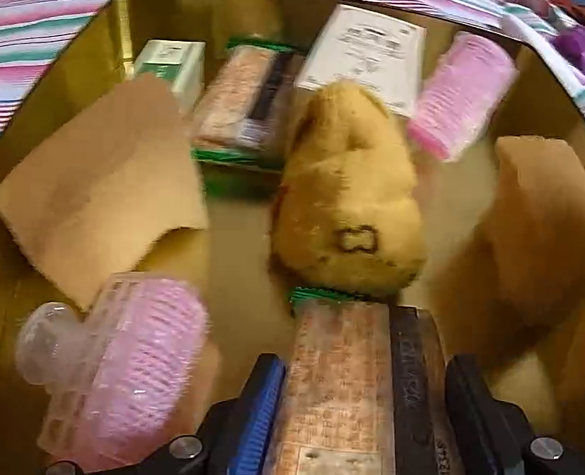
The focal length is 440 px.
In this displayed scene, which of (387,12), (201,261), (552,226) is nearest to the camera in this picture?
(552,226)

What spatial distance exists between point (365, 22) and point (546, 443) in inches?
8.48

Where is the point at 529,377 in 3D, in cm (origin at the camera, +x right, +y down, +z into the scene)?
(10.0, 6.1, 15.9)

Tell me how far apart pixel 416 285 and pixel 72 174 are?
144 millimetres

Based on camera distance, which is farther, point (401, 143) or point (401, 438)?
point (401, 143)

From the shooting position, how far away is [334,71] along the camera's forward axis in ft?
0.59

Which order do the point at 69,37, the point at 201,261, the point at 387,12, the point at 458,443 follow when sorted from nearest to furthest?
the point at 458,443 → the point at 201,261 → the point at 387,12 → the point at 69,37

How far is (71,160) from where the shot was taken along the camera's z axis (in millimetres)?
138

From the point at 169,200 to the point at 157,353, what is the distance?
61mm

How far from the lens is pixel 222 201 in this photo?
19.5 cm

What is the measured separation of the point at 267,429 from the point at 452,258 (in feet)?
0.43

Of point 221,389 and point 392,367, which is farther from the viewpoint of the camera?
point 221,389

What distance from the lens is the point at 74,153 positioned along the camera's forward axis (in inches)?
5.51

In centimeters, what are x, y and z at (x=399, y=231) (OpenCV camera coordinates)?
(3.5, -0.2, 14.0)

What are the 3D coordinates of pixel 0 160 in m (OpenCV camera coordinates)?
(-0.115, -0.030, 0.140)

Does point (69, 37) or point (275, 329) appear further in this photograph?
point (69, 37)

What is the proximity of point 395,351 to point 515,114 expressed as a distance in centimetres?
21.0

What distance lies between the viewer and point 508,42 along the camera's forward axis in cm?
23.6

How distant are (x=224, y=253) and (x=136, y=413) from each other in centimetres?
8.4

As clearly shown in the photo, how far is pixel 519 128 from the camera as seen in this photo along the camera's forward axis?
0.810 feet

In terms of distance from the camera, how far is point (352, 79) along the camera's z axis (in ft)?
0.59

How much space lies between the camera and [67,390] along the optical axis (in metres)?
0.11

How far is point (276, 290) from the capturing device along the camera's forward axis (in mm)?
173
